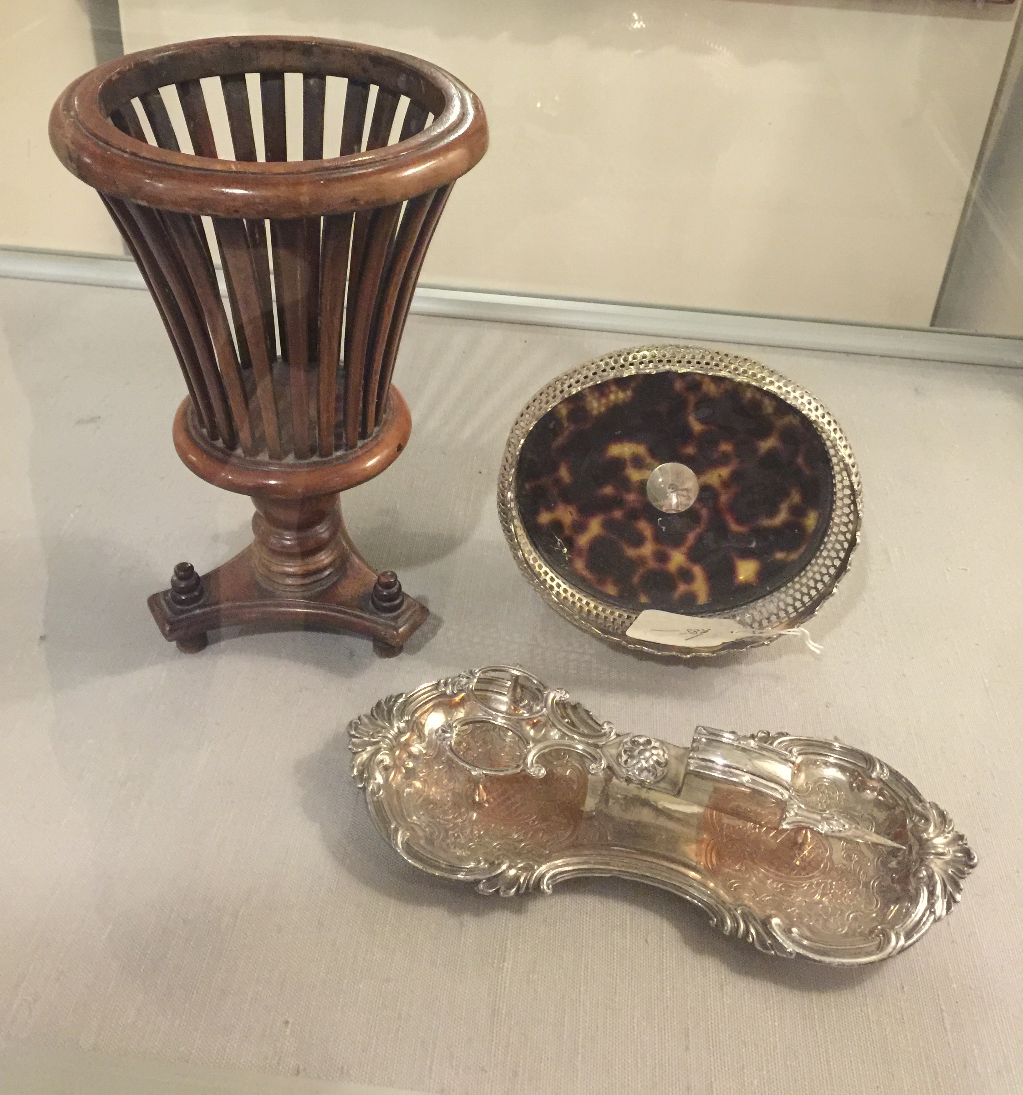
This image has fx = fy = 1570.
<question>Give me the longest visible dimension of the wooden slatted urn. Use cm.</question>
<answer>close to 22.8cm</answer>
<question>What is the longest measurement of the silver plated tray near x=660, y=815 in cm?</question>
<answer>It's 23.6cm long.</answer>
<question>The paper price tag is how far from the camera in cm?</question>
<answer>That's 65.2cm.</answer>
